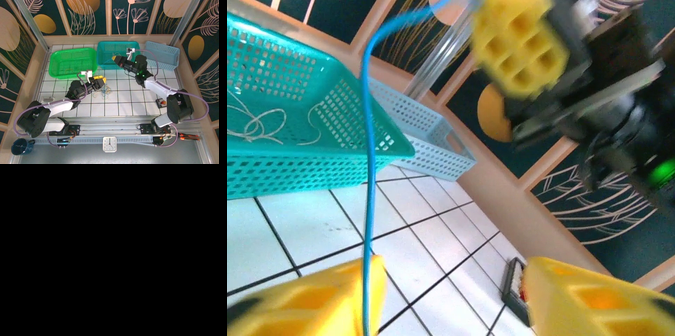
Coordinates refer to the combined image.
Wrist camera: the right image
How far off is the spot at column 324, row 220 from whoever took this picture in cm? Leave out the unit.
=> 35.2
What distance is the spot at column 587, row 111 from the camera at in cm? Leave out the unit.
=> 17.4
In terms of depth, which comes first from the camera: the spot at column 406, row 77 or the spot at column 564, row 133?
=> spot at column 564, row 133
What's the distance to the spot at column 480, row 144 from the camera position in cm? Leave out the unit.
=> 78.5
Can you estimate how far the spot at column 564, row 133 is from the spot at column 480, row 144 in cm? Leave out the unit.
=> 58.1
Checking: how far is the spot at column 446, row 80 from my camera right now in cm? Leave out the unit.
=> 82.7
